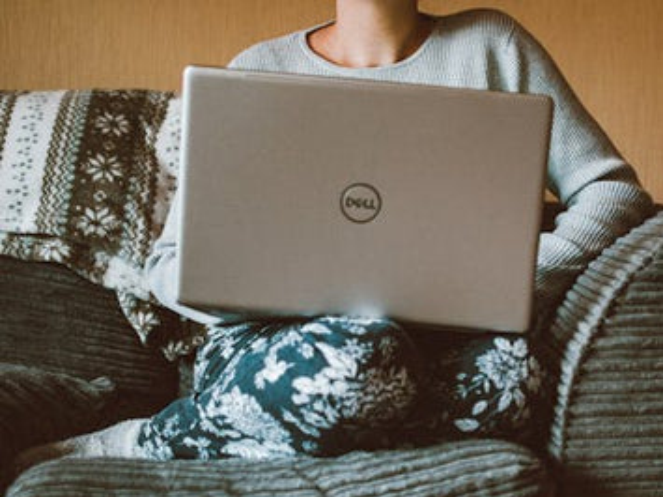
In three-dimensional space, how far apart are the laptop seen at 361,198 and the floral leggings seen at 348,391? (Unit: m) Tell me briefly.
roughly 0.19 metres
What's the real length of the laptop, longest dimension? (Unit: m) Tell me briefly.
0.36 metres, roughly.
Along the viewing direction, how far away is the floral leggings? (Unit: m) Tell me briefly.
1.73 metres or so.
